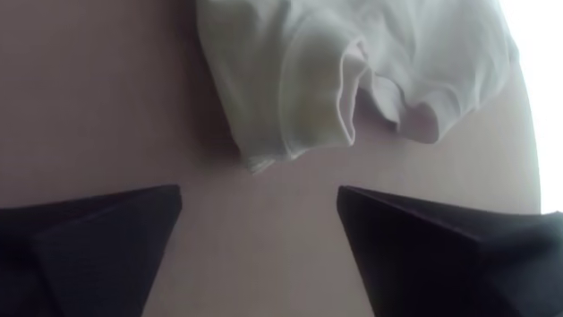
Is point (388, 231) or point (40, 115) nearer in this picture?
point (388, 231)

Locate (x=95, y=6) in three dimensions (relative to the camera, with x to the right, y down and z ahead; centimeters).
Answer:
(-10.9, -8.6, 14.0)

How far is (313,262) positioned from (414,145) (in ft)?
0.399

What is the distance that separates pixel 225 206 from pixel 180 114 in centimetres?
5.7

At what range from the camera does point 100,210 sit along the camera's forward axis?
63mm

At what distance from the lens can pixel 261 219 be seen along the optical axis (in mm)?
179

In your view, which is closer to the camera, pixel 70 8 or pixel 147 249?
pixel 147 249

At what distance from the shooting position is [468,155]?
0.266m

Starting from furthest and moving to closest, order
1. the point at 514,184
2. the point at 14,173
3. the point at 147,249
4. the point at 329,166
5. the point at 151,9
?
the point at 514,184, the point at 329,166, the point at 151,9, the point at 14,173, the point at 147,249

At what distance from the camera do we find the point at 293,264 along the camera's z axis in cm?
18.7

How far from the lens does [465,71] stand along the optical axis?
210mm

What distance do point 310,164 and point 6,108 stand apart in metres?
0.188

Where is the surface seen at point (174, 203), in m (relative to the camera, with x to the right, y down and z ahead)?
(-0.040, 0.018, 0.111)

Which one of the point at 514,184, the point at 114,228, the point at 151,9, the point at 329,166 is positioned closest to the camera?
the point at 114,228

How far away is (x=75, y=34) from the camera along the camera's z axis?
135 mm

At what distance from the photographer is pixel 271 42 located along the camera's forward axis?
0.405 feet

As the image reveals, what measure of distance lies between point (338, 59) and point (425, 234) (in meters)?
0.078

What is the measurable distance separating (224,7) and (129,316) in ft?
0.417

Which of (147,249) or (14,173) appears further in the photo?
(14,173)

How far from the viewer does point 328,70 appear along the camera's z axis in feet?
0.391

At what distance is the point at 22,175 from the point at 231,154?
0.402 ft

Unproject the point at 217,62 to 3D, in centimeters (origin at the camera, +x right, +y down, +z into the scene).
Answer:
(-2.9, -4.3, 13.3)

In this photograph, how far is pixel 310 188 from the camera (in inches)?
7.58
